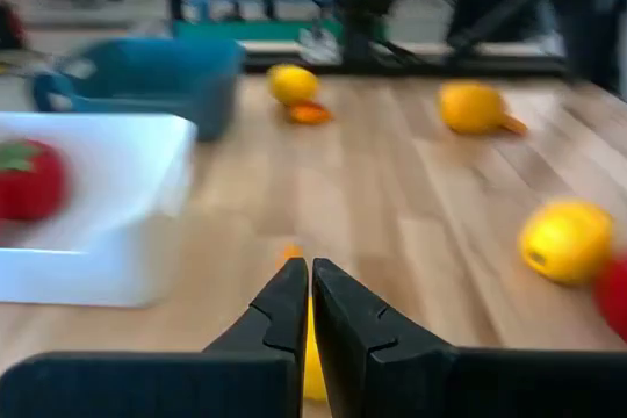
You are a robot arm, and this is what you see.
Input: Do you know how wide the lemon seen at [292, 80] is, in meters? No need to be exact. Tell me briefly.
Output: The lemon seen at [292, 80] is roughly 0.06 m across.
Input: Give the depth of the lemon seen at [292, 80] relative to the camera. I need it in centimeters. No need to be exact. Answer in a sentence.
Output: The lemon seen at [292, 80] lies at roughly 48 cm from the camera.
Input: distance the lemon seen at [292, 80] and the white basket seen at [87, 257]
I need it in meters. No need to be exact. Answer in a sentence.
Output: distance from the lemon seen at [292, 80] to the white basket seen at [87, 257] is roughly 0.35 m
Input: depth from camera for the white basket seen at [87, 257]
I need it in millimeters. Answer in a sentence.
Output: The distance between the lens and the white basket seen at [87, 257] is 222 mm.
